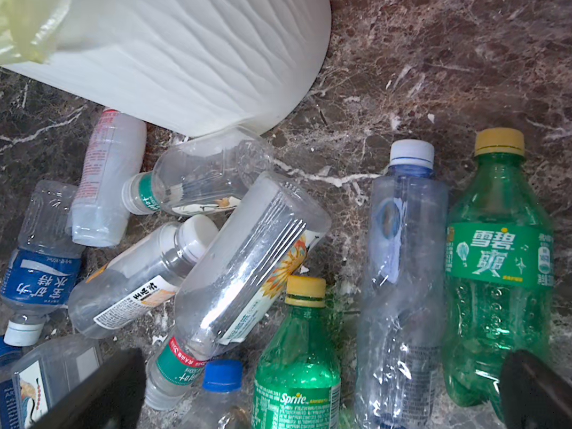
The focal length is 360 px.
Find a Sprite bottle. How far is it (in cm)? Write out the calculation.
Pixel: (296, 392)
Edge pixels: (255, 373), (340, 377)
Apparent size = √((340 − 255)² + (377 − 373)²) = 85 px
Physical size ≈ 5.9 cm
Distance from the camera = focal length × physical size / apparent size = 360 × 5.9 / 85 = 25.0 cm
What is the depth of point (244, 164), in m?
0.315
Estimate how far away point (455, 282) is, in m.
0.224
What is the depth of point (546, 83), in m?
0.277
